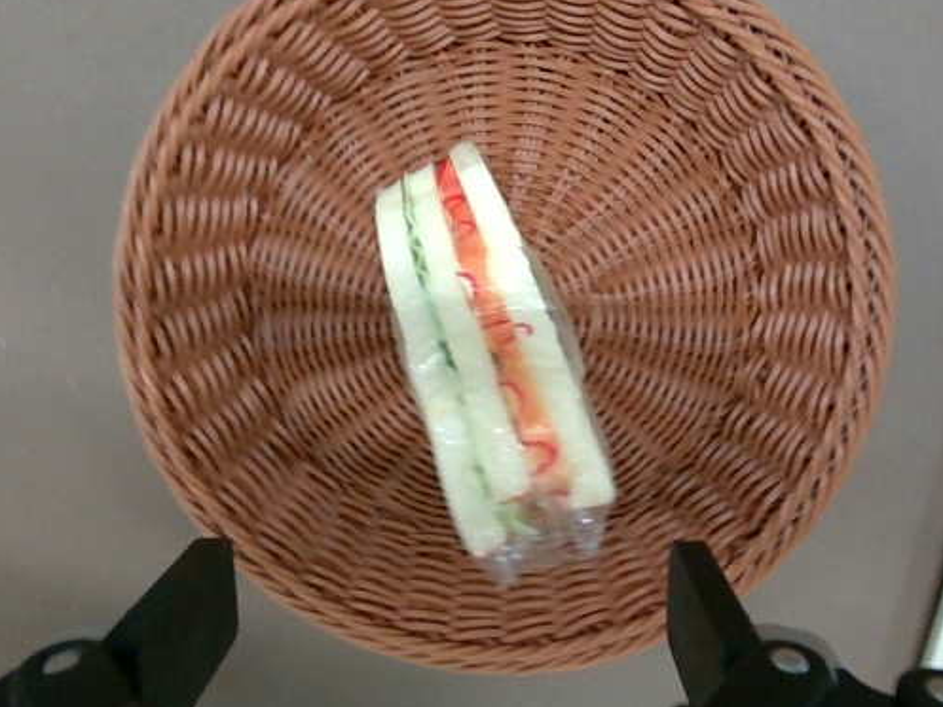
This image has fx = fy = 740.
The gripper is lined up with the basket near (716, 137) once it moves 3.8 inches right and 4.0 inches up.
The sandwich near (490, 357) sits 2.9 inches from the gripper's fingertips.
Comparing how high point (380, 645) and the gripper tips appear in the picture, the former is lower.
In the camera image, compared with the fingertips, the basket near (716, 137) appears higher.
